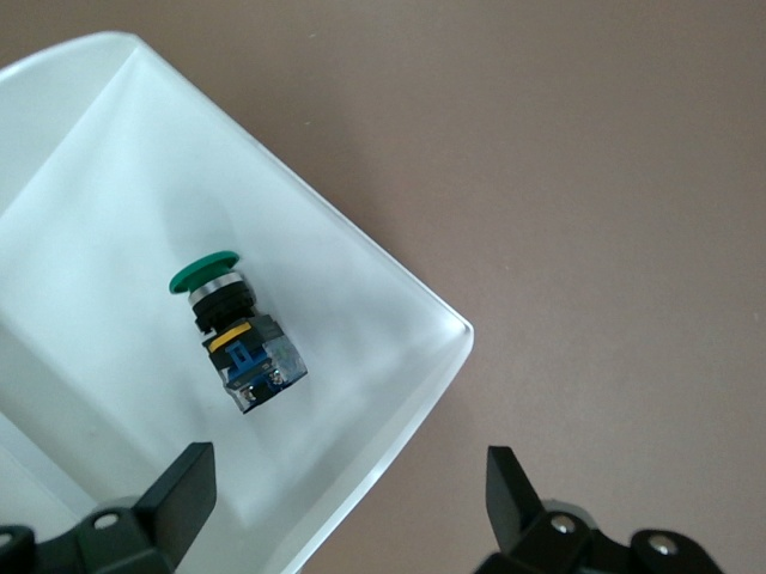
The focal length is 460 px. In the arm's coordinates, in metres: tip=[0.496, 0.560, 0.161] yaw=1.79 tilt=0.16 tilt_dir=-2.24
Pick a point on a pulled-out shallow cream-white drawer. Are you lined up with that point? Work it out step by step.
Pulled-out shallow cream-white drawer: pixel (396, 394)
Where the gripper would land: (382, 397)
Offset right in the image ~ 0.009 m
Offset up in the image ~ 0.002 m
Image right, in the arm's axes = (cos(yaw), sin(yaw)) = (cos(1.79), sin(1.79)) = (-0.217, 0.976)
Image up, in the arm's axes = (-sin(yaw), cos(yaw)) = (-0.976, -0.217)
Move = offset right * image right + offset up * image up = 0.009 * (-0.217, 0.976) + 0.002 * (-0.976, -0.217) = (-0.004, 0.008) m
New position = tip + move = (0.496, 0.560) + (-0.004, 0.008) = (0.492, 0.568) m
Distance to move = sqrt((-0.004)**2 + 0.008**2) = 0.009 m
Lined up (within 0.02 m)? 0.009 < 0.02, so yes
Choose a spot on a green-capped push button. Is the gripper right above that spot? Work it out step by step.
Green-capped push button: pixel (235, 333)
Where the gripper would land: (382, 397)
Offset right in the image ~ -0.068 m
Offset up in the image ~ 0.040 m
Image right, in the arm's axes = (cos(yaw), sin(yaw)) = (cos(1.79), sin(1.79)) = (-0.217, 0.976)
Image up, in the arm's axes = (-sin(yaw), cos(yaw)) = (-0.976, -0.217)
Move = offset right * image right + offset up * image up = -0.068 * (-0.217, 0.976) + 0.040 * (-0.976, -0.217) = (-0.024, -0.075) m
New position = tip + move = (0.496, 0.560) + (-0.024, -0.075) = (0.472, 0.485) m
Distance to move = sqrt((-0.024)**2 + (-0.075)**2) = 0.079 m
Lined up (within 0.02 m)? 0.079 >= 0.02, so no
